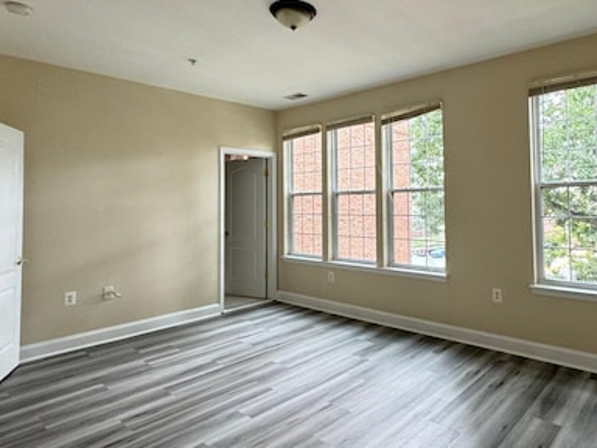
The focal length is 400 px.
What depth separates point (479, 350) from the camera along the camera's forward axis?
348 centimetres

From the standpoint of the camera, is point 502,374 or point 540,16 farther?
point 502,374

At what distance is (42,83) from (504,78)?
4.24 metres

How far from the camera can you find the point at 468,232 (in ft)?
11.9

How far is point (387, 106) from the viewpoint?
4275 mm

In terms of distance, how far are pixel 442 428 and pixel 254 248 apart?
13.3ft

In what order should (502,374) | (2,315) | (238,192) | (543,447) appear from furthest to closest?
(238,192), (2,315), (502,374), (543,447)

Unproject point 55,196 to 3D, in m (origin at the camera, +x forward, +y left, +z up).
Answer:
(4.20, 2.19, 0.29)

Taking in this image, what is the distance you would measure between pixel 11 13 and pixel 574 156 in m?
4.30

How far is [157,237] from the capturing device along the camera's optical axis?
4847 mm

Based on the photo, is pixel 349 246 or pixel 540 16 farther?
pixel 349 246

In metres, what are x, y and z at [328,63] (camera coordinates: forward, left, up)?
(3.68, -0.32, 1.55)

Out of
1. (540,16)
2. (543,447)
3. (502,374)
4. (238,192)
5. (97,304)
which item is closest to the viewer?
(543,447)

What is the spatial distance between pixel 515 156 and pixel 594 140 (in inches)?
24.6

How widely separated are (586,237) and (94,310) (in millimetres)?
4609

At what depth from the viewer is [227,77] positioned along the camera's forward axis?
4.25 metres

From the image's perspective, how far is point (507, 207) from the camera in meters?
3.28

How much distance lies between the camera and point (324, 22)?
284 cm

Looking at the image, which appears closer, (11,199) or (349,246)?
(11,199)

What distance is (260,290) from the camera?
5985 millimetres

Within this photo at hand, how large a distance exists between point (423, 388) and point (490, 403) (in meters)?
0.48

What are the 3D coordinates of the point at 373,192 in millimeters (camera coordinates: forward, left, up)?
(4567, -928, 390)

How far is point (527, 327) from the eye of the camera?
3.23 m
